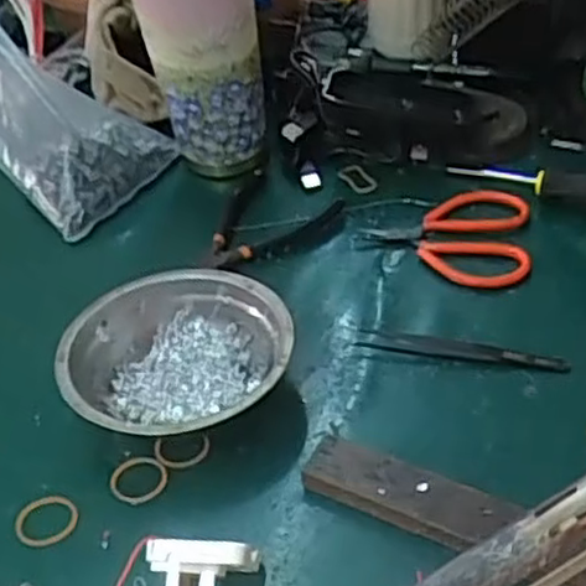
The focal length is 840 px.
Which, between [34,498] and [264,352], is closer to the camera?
[34,498]

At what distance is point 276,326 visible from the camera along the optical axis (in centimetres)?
48.4

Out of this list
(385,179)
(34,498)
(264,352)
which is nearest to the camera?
(34,498)

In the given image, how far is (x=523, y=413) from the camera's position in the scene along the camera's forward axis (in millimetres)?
457

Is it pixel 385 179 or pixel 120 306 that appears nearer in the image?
pixel 120 306

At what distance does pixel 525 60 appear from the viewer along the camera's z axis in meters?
0.63

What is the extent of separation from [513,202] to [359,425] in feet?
0.70

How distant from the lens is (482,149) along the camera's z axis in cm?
61.7

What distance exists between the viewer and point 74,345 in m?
0.48

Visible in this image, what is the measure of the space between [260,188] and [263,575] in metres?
0.31

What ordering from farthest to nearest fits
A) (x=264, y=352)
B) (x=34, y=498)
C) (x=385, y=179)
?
(x=385, y=179)
(x=264, y=352)
(x=34, y=498)

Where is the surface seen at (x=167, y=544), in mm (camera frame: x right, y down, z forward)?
(-57, 115, 376)

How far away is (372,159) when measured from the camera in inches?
24.81

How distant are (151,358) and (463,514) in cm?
21.1

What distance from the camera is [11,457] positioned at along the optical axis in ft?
1.54

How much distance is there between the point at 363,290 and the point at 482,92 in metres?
0.22

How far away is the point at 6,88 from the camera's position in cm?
61.2

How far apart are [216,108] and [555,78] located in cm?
24.9

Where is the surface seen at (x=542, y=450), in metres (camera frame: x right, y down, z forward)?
(0.135, 0.085, 0.434)

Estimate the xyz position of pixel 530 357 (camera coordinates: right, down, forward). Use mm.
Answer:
(140, 38, 481)

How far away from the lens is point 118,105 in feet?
2.21

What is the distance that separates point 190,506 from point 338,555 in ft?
0.28
